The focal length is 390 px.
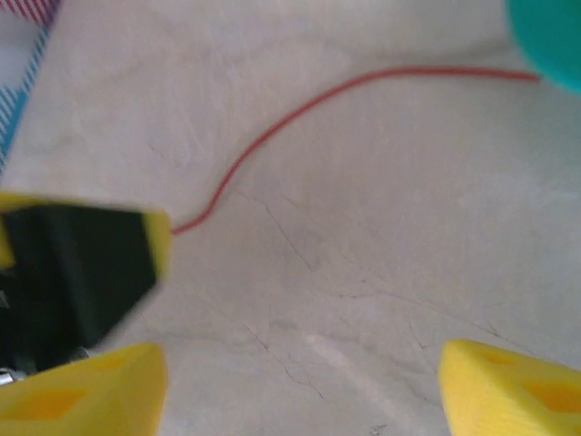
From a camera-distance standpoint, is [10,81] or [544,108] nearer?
[544,108]

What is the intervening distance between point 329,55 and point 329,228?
0.116 m

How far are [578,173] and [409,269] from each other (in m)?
0.096

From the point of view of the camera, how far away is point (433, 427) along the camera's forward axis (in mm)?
216

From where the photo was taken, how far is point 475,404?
7.6 cm

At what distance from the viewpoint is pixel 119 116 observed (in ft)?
1.225

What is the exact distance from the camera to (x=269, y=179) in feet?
0.917

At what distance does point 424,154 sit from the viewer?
8.84 inches

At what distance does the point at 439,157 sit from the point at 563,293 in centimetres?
9.2

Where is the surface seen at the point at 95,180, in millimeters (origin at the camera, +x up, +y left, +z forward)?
(38, 193, 388)

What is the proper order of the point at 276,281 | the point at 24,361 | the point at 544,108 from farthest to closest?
1. the point at 276,281
2. the point at 544,108
3. the point at 24,361

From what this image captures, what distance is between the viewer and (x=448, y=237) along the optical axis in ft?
0.708

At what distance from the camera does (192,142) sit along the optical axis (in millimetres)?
321

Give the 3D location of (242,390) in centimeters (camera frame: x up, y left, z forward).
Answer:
(-12.6, 3.5, 28.5)

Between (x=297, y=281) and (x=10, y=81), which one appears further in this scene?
(x=10, y=81)

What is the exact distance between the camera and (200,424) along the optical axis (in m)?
0.305

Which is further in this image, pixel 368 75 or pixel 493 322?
pixel 368 75

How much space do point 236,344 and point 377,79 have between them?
0.208 meters

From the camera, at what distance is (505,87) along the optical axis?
0.204m

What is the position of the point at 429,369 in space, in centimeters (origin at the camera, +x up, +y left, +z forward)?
(-8.6, -7.8, 21.8)

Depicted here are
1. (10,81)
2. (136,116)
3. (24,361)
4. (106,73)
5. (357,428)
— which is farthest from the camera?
(10,81)

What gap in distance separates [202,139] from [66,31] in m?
0.255

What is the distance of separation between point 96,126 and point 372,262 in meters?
0.312
